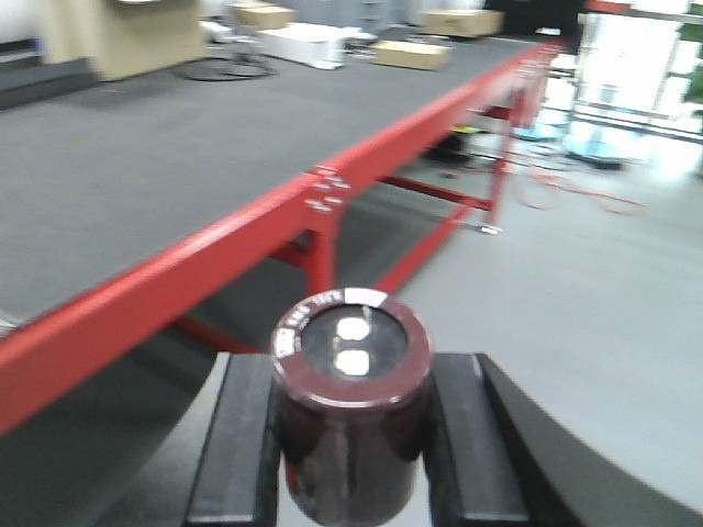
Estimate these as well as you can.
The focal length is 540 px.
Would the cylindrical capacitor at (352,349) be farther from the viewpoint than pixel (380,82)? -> No.
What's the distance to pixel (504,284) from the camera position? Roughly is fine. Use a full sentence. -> From the lens, pixel (504,284) is about 217 cm away.
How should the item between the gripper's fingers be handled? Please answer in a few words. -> Grip its sides gently; avoid dropping it.
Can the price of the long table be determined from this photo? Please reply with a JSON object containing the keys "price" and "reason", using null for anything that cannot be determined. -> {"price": null, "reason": "The photo does not show what the table cost."}
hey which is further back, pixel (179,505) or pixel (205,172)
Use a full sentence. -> Depth comparison of pixel (179,505) and pixel (205,172): the farther is pixel (205,172).
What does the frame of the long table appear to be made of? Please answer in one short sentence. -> The frame appears to be made of metal that has been painted red.
